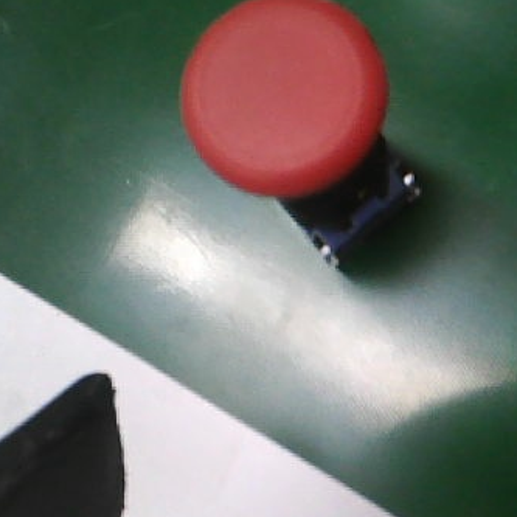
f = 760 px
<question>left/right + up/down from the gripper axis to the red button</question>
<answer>Left: 1.5 centimeters and up: 4.7 centimeters</answer>
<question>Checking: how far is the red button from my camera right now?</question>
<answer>Approximately 13.2 centimeters</answer>
